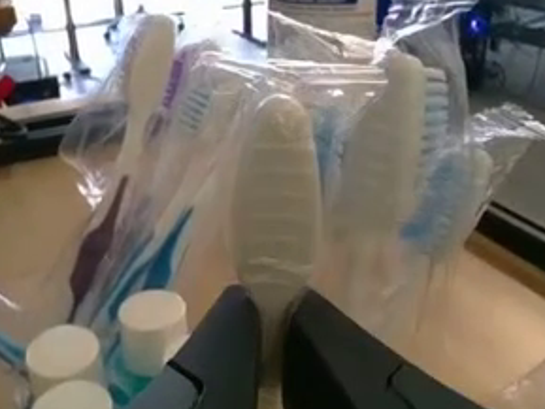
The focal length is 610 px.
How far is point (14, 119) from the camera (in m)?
0.617
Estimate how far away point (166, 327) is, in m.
0.189
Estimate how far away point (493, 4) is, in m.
3.137
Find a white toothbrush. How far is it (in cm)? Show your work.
Location: (274, 200)
Edge pixels: (276, 97), (276, 381)
Apparent size = 381 − 97 = 284 px
Physical size ≈ 4.6 cm
Depth = focal length × physical size ÷ apparent size = 610 × 4.6 ÷ 284 = 9.9 cm
